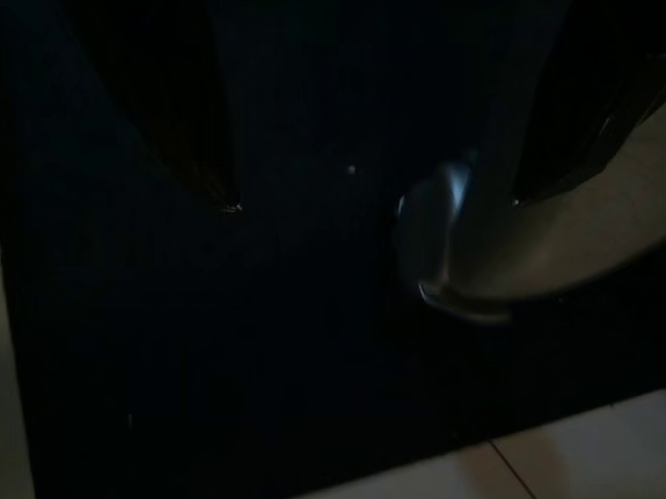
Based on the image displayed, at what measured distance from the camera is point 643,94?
70 mm

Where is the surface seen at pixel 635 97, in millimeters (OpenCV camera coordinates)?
(47, -23, 71)

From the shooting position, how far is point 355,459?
60.4 cm

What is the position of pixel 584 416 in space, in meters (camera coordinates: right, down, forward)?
(0.344, 0.229, 0.621)

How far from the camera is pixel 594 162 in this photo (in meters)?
0.08

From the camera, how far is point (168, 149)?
81 mm

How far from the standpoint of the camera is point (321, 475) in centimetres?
60.0

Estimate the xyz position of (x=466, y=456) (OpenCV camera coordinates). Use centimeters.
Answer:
(17.8, 27.7, 60.7)

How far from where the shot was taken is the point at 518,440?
614 millimetres

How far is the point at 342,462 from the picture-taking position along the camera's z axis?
1.981 ft

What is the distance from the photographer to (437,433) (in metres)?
0.61

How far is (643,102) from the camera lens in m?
0.07
